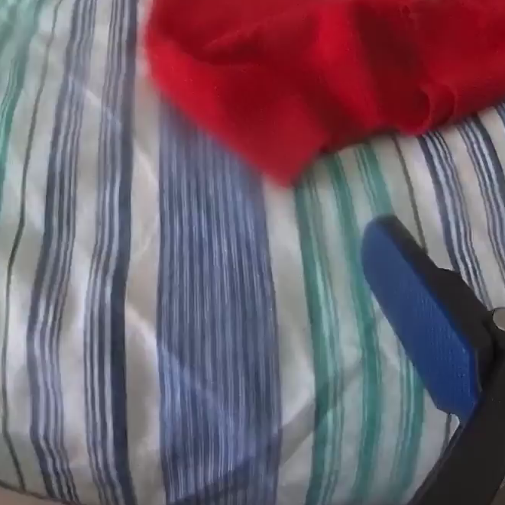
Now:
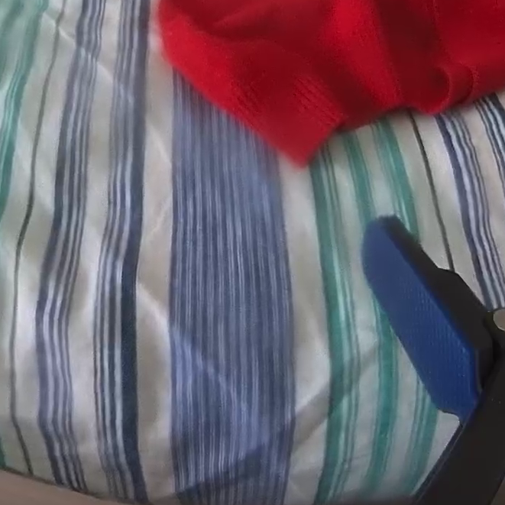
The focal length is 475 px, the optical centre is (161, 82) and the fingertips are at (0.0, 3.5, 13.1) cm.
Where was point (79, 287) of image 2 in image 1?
[68, 306]
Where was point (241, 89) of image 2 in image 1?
[227, 112]
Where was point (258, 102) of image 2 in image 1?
[243, 125]
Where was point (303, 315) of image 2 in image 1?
[287, 332]
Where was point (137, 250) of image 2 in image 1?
[126, 270]
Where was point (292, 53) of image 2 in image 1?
[277, 76]
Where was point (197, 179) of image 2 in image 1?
[183, 200]
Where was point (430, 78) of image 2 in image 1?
[412, 99]
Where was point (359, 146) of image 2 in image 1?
[342, 167]
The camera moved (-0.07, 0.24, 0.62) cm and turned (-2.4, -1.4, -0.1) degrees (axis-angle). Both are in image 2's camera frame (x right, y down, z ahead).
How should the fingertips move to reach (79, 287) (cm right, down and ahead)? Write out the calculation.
Match in image 1: (68, 306)
Lens distortion: too large to triangulate
Estimated depth ≈ 19.7 cm
Right of the camera ≈ -3.7 cm
Down from the camera ≈ 9.2 cm
Offset = (right, down, depth) − fingertips = (-3.7, 9.2, 19.7) − (0.0, 3.5, 13.1) = (-3.7, 5.7, 6.6) cm
Is that point where the fingertips would close? no
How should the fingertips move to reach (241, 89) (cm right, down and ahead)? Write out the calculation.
Match in image 1: (227, 112)
Lens distortion: small
Without the rotation = (227, 112) rotated by (2.4, 1.4, 0.1) degrees = (239, 92)
Disparity in y = 92 − 89 = 3 px, too small to triangulate
Estimated depth ≈ 23.2 cm
Right of the camera = (x − centre x) × depth / focal length = (241 − 161) × 23.2 / 475 = 3.9 cm
Down from the camera = (y − centre y) × depth / focal length = (89 − 82) × 23.2 / 475 = 0.3 cm
Offset = (right, down, depth) − fingertips = (3.9, 0.3, 23.2) − (0.0, 3.5, 13.1) = (3.9, -3.2, 10.1) cm
Is that point where the fingertips would close? no
